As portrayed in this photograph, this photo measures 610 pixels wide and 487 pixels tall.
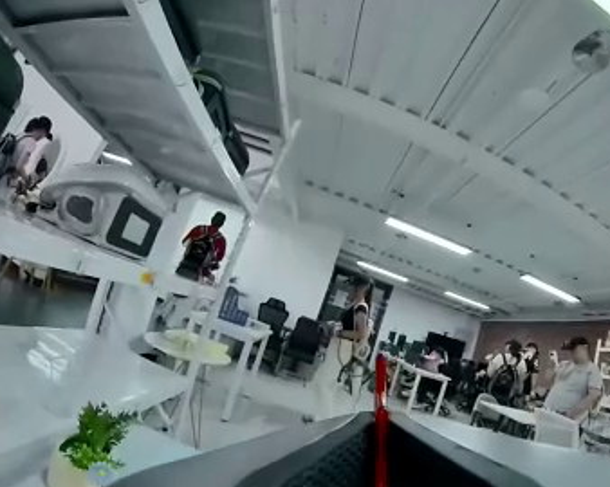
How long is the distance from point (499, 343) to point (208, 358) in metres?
5.069

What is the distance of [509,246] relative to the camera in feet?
10.598

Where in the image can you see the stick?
(381, 471)

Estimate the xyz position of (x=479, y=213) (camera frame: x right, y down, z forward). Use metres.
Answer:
(2.150, -0.431, 2.973)

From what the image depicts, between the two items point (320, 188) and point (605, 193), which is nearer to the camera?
point (605, 193)

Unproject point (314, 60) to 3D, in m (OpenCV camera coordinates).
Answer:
(0.019, -1.563, 2.170)

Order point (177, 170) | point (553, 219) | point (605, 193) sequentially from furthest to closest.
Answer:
point (553, 219)
point (605, 193)
point (177, 170)

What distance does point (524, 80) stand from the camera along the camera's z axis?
4.440 feet

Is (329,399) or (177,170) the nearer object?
(177,170)

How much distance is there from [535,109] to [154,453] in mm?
2306

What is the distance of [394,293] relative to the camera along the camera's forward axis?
487.2 cm

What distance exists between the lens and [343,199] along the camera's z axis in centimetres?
425.5

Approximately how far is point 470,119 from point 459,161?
14.57 inches

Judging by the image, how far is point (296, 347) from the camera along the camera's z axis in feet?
13.532

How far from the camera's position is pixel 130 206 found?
80.6 centimetres

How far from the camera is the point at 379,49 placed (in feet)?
5.867

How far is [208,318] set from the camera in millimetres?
1229

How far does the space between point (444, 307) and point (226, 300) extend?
13.321 feet
